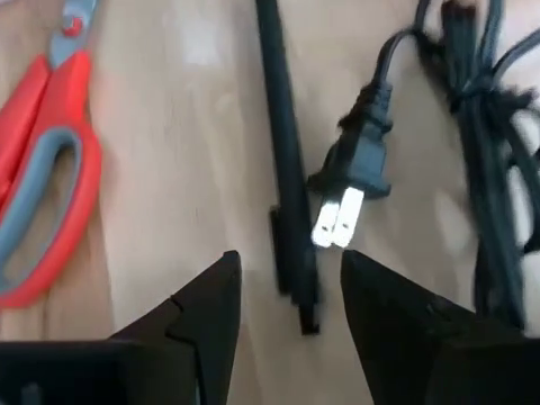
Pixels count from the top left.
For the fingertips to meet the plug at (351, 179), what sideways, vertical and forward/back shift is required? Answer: right 0.7 inches, up 0.9 inches and forward 0.4 inches
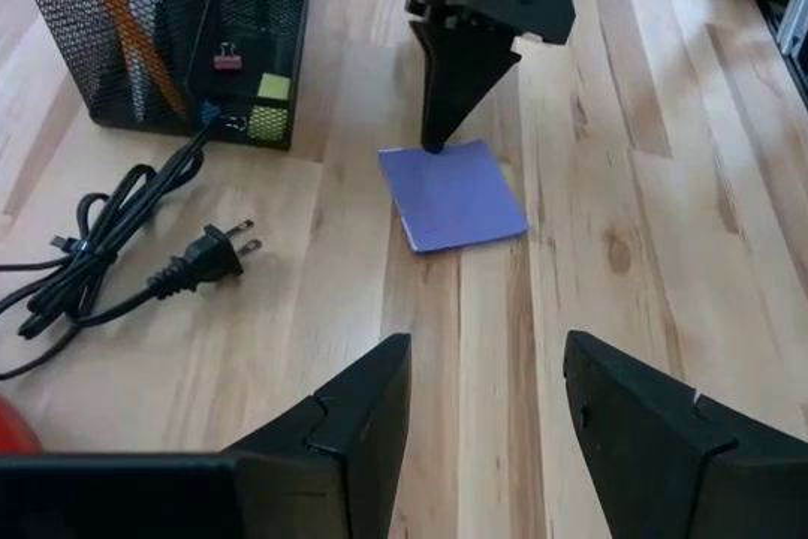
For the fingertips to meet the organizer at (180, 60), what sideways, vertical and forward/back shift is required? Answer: left 5.9 inches, up 2.9 inches and forward 6.8 inches
